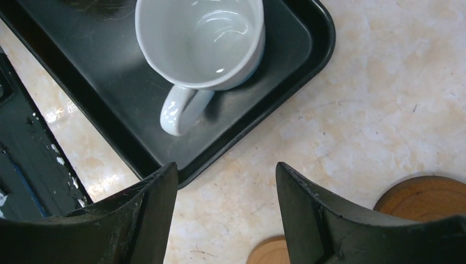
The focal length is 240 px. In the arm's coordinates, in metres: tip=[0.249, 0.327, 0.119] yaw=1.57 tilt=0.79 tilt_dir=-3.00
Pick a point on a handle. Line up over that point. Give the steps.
Handle: pixel (187, 101)
Spot straight below the gripper: (242, 144)
Error right in the picture: about -0.035 m
Error up in the picture: about 0.041 m
Picture right, in the arm's axes = (cos(yaw), sin(yaw)) = (cos(1.57), sin(1.57)) = (0.001, 1.000)
Picture up, in the arm's axes = (-sin(yaw), cos(yaw)) = (-1.000, 0.001)
Move = error right * picture right + error up * picture up = -0.035 * (0.001, 1.000) + 0.041 * (-1.000, 0.001) = (-0.041, -0.035) m
New position = tip + move = (0.249, 0.327) + (-0.041, -0.035) = (0.208, 0.292) m
Distance to move = sqrt((-0.041)^2 + (-0.035)^2) = 0.054 m
Lined up already (within 0.02 m)? 0.054 >= 0.02, so no
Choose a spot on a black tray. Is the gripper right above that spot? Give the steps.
Black tray: pixel (76, 33)
Spot straight below the gripper: (242, 144)
Error right in the picture: about -0.188 m
Error up in the picture: about 0.121 m
Picture right, in the arm's axes = (cos(yaw), sin(yaw)) = (cos(1.57), sin(1.57)) = (0.001, 1.000)
Picture up, in the arm's axes = (-sin(yaw), cos(yaw)) = (-1.000, 0.001)
Move = error right * picture right + error up * picture up = -0.188 * (0.001, 1.000) + 0.121 * (-1.000, 0.001) = (-0.121, -0.188) m
New position = tip + move = (0.249, 0.327) + (-0.121, -0.188) = (0.128, 0.139) m
Distance to move = sqrt((-0.121)^2 + (-0.188)^2) = 0.224 m
Lined up (within 0.02 m)? 0.224 >= 0.02, so no
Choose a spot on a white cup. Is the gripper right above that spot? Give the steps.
White cup: pixel (201, 36)
Spot straight below the gripper: (242, 144)
Error right in the picture: about -0.043 m
Error up in the picture: about 0.111 m
Picture right, in the arm's axes = (cos(yaw), sin(yaw)) = (cos(1.57), sin(1.57)) = (0.001, 1.000)
Picture up, in the arm's axes = (-sin(yaw), cos(yaw)) = (-1.000, 0.001)
Move = error right * picture right + error up * picture up = -0.043 * (0.001, 1.000) + 0.111 * (-1.000, 0.001) = (-0.111, -0.043) m
New position = tip + move = (0.249, 0.327) + (-0.111, -0.043) = (0.138, 0.284) m
Distance to move = sqrt((-0.111)^2 + (-0.043)^2) = 0.119 m
Lined up (within 0.02 m)? 0.119 >= 0.02, so no
